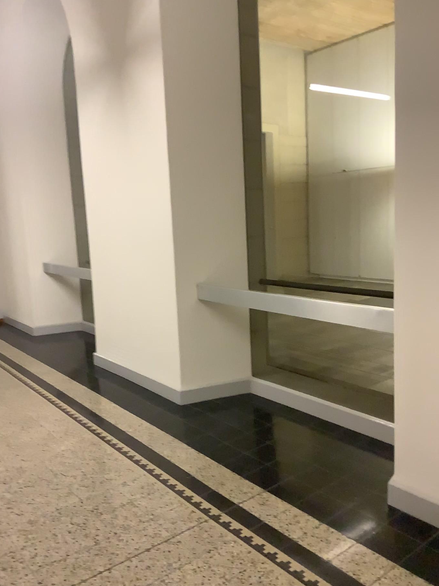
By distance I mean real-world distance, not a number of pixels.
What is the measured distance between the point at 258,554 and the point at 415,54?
7.56 feet

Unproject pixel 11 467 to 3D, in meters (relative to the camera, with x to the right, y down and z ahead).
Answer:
(-1.27, 1.07, 3.17)

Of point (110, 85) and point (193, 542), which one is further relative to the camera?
point (110, 85)

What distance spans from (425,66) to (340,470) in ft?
7.03

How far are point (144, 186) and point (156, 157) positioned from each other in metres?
0.31

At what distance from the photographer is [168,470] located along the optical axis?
3061 millimetres

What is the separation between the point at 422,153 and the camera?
7.38ft

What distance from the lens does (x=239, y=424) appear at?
367 centimetres

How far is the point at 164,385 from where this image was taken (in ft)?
14.3

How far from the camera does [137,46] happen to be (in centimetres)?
400

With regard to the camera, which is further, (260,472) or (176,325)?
(176,325)

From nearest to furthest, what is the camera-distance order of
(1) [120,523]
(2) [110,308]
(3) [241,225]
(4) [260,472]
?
1. (1) [120,523]
2. (4) [260,472]
3. (3) [241,225]
4. (2) [110,308]

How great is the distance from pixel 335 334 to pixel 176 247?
157 cm

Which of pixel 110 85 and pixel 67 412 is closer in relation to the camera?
pixel 67 412

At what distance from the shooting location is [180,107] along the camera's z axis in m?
3.86

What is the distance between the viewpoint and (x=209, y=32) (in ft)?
12.6

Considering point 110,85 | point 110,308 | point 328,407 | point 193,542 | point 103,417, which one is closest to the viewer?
point 193,542

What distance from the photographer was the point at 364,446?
3.24m

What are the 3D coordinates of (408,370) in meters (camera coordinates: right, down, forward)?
(0.90, 0.37, 2.46)

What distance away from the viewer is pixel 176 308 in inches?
160

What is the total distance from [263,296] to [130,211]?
5.62ft

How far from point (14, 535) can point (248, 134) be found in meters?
3.15

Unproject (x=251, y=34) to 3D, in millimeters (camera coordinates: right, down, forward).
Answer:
(250, -2043, 4010)
